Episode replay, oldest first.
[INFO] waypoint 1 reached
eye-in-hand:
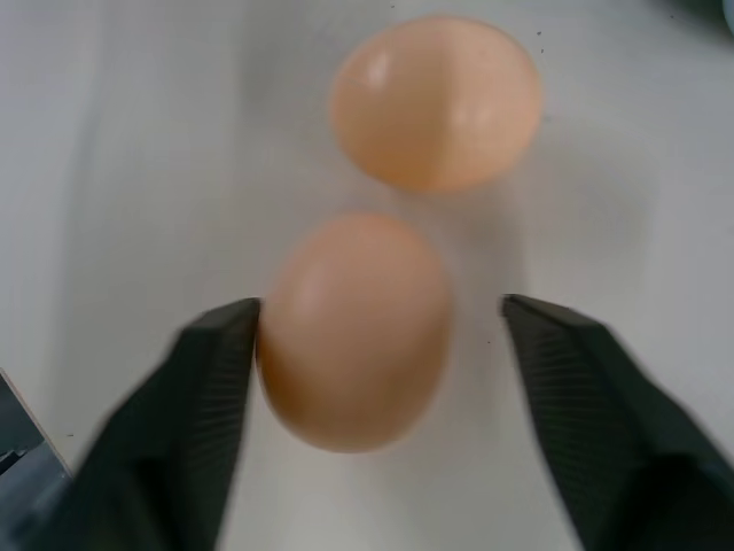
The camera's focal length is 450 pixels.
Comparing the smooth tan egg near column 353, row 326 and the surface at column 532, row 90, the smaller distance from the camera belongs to the smooth tan egg near column 353, row 326.
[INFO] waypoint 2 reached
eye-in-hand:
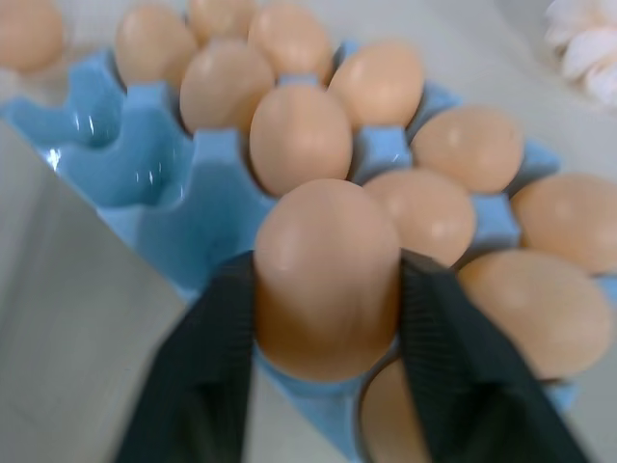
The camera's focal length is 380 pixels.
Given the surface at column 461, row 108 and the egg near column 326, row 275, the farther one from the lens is the surface at column 461, row 108.
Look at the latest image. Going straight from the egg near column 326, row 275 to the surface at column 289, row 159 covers 9 cm.
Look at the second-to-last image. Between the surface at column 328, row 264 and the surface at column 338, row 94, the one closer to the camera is the surface at column 328, row 264.
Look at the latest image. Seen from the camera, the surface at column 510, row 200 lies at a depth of 17 cm.
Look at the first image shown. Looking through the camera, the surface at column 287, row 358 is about 8 cm away.
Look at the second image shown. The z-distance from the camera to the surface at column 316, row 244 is 8 cm.
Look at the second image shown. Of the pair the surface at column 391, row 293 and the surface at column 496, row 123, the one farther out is the surface at column 496, row 123.
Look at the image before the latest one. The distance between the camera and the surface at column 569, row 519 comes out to 7 cm.
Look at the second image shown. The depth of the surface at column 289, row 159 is 16 cm.
